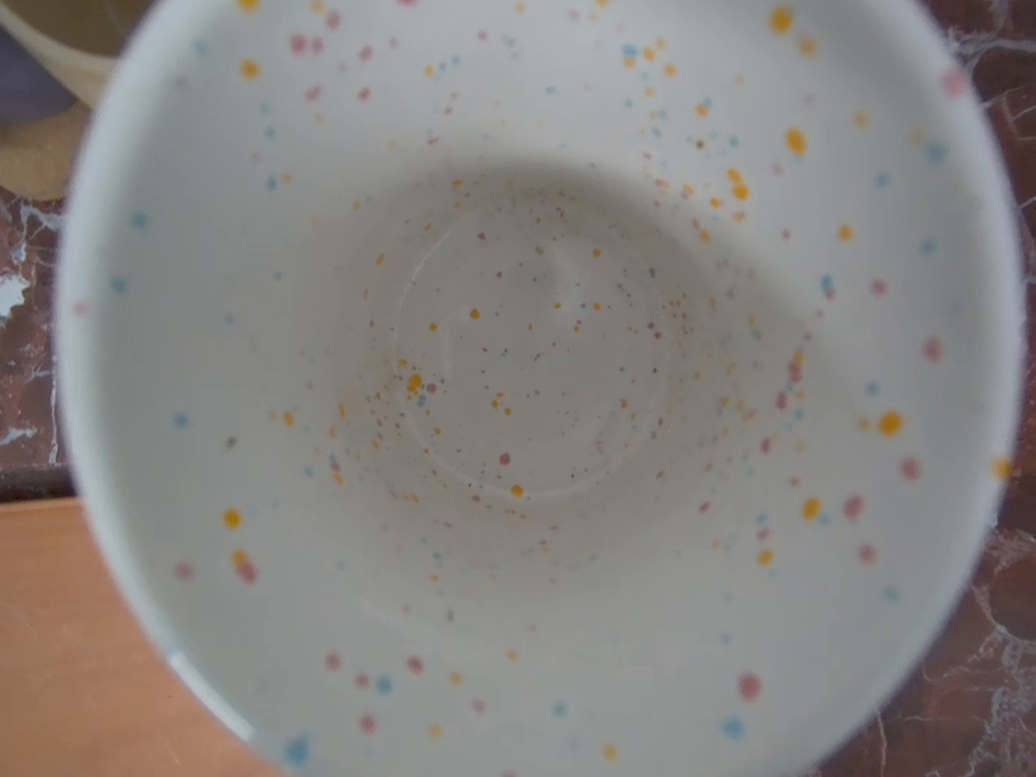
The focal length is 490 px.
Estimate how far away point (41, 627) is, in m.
0.216
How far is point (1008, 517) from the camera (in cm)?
20.7
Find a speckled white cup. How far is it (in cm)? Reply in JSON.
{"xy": [541, 281], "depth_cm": 13.1}
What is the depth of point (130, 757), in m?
0.218
